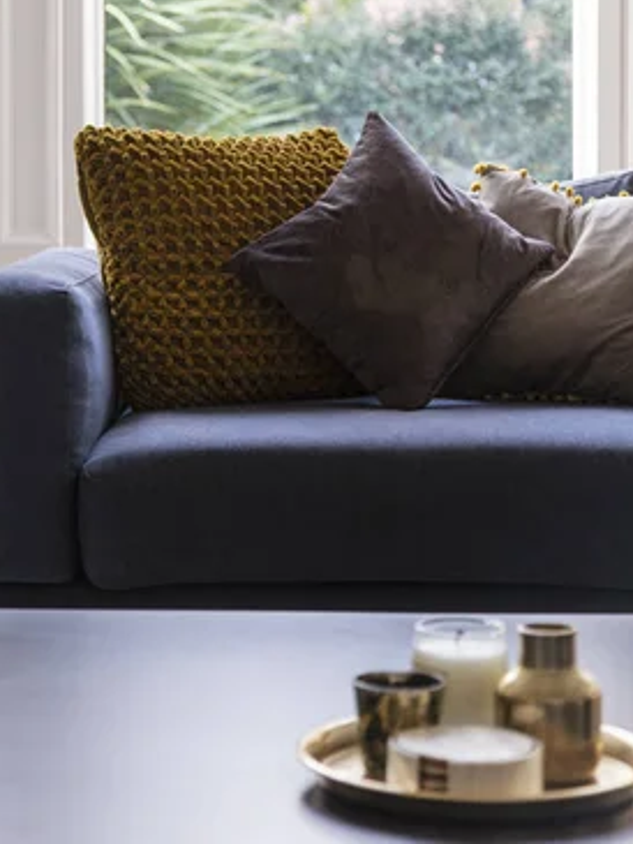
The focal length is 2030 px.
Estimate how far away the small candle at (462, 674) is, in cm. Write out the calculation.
Endpoints: (461, 616), (460, 725)
Physical size: about 8.0 cm
Size in pixels = sqrt((461 - 460)^2 + (725 - 616)^2) = 109 px
Depth = focal length * physical size / size in pixels = 2030 * 8.0 / 109 = 149.0 cm
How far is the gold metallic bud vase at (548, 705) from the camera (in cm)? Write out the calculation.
Endpoints: (547, 621), (546, 788)
Physical size: about 12.1 cm
Size in pixels = sqrt((547 - 546)^2 + (788 - 621)^2) = 167 px
Depth = focal length * physical size / size in pixels = 2030 * 12.1 / 167 = 147.1 cm
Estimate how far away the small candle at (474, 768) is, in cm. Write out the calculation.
Endpoints: (386, 763), (543, 763)
Physical size: about 11.0 cm
Size in pixels = 543 - 386 = 157 px
Depth = focal length * physical size / size in pixels = 2030 * 11.0 / 157 = 142.2 cm
